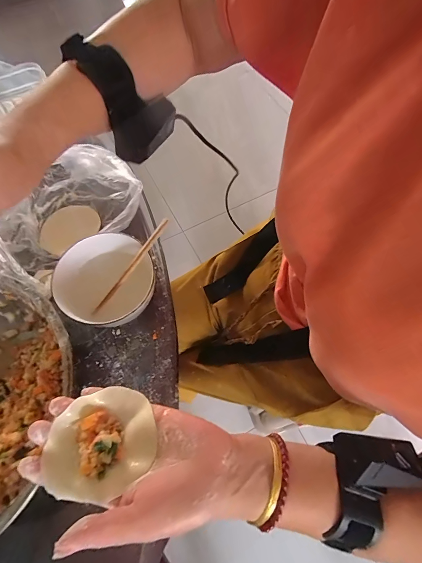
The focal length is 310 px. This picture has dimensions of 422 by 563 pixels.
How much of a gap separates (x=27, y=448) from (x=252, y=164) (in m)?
1.279

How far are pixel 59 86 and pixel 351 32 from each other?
8.34 inches

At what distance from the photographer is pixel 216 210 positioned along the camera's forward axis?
1.316 m

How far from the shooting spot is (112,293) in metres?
0.353

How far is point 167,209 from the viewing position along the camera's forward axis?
1.234m

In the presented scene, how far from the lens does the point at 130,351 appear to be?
355 millimetres

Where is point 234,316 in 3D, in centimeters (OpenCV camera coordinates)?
(3.6, 5.3, 47.2)

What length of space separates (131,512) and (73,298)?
0.220 m

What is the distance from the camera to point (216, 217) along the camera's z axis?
4.365 ft

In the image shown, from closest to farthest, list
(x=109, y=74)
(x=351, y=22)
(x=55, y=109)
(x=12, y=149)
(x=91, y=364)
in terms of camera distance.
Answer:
1. (x=351, y=22)
2. (x=12, y=149)
3. (x=55, y=109)
4. (x=109, y=74)
5. (x=91, y=364)

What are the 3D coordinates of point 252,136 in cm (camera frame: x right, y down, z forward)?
(17.2, -60.3, 127.2)

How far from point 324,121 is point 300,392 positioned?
1.018ft

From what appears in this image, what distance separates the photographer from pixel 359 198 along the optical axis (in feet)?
0.643

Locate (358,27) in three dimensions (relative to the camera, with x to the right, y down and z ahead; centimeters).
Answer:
(8.4, -14.4, 17.3)

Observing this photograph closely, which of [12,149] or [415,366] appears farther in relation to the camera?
[12,149]

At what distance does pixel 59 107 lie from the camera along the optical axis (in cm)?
24.1

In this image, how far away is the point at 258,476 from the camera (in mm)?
222

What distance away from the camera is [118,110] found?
27.7cm

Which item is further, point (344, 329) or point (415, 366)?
point (344, 329)

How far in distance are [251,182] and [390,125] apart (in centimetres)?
120.3

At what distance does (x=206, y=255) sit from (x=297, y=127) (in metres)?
1.133

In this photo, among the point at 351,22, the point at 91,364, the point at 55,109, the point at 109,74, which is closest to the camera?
the point at 351,22

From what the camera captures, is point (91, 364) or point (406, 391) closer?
point (406, 391)
